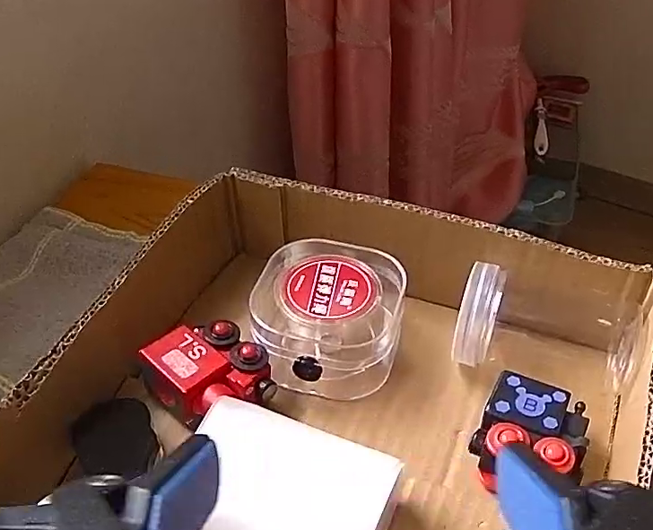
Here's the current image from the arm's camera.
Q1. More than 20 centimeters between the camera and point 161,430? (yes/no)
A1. Yes.

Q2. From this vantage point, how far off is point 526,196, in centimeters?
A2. 109.8

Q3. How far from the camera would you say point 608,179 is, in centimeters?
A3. 131.1

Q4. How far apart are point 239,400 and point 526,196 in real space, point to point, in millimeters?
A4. 899

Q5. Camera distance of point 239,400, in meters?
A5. 0.304

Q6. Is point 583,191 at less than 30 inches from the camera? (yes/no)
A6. No.

